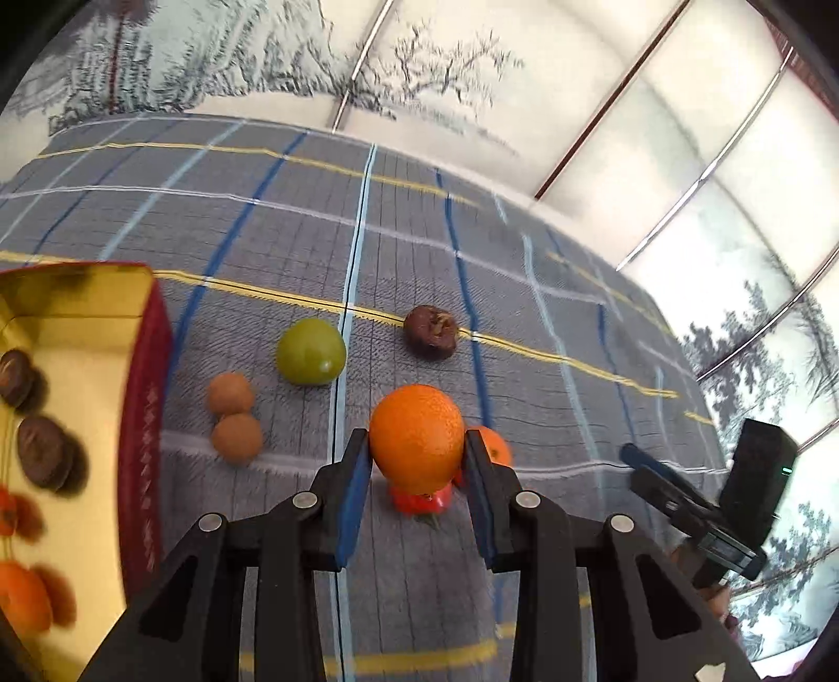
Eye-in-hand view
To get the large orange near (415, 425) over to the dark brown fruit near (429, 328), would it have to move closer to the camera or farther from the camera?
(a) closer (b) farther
b
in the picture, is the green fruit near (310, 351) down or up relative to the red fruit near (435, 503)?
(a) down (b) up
b
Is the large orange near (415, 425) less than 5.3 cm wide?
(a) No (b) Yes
b
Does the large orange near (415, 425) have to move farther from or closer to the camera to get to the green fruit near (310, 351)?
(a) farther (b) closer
a
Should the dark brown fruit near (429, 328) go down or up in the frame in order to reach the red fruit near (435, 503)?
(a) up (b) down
b
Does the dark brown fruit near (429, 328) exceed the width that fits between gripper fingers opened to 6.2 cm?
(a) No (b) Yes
a
